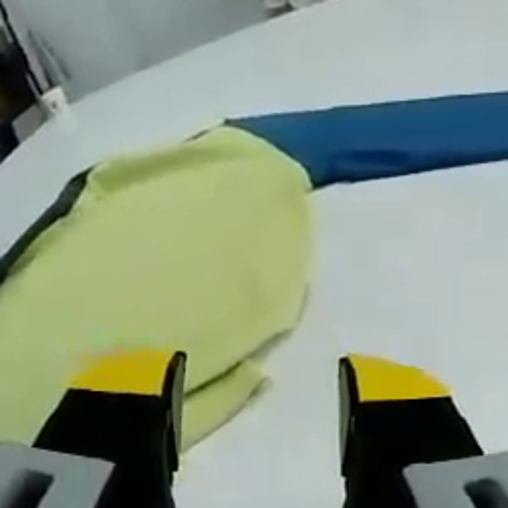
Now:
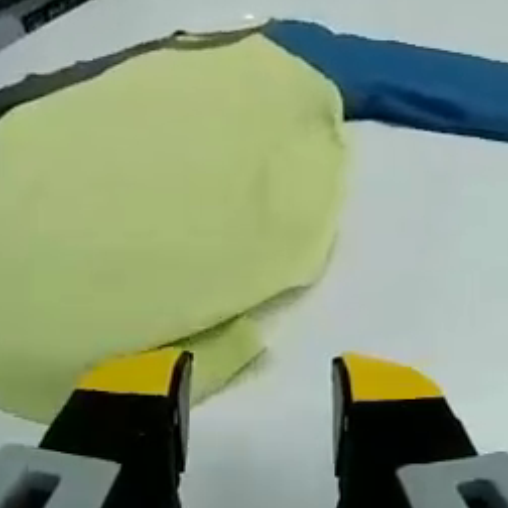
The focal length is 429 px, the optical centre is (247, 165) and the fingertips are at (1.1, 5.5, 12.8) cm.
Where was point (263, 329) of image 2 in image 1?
[262, 364]
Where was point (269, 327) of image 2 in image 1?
[266, 363]
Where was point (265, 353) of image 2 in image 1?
[266, 380]
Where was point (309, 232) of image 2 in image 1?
[288, 287]
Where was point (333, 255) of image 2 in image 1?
[308, 301]
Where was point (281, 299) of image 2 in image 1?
[272, 342]
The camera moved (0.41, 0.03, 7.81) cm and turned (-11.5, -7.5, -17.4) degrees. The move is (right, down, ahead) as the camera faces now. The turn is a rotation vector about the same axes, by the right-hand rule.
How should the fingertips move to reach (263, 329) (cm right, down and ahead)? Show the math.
Match in image 1: (262, 364)
Lens distortion: too large to triangulate
Estimated depth ≈ 16.4 cm
Right of the camera ≈ 0.7 cm
Down from the camera ≈ 6.6 cm
Offset = (right, down, depth) - fingertips = (0.7, 6.6, 16.4) - (1.1, 5.5, 12.8) = (-0.4, 1.1, 3.6) cm
Between the fingers? no
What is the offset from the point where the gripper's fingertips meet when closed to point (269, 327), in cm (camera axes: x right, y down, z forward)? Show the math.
Match in image 1: (266, 363)
Lens distortion: too large to triangulate
Estimated depth ≈ 16.5 cm
Right of the camera ≈ 0.9 cm
Down from the camera ≈ 6.6 cm
Offset = (right, down, depth) - fingertips = (0.9, 6.6, 16.5) - (1.1, 5.5, 12.8) = (-0.2, 1.1, 3.7) cm
Between the fingers? no
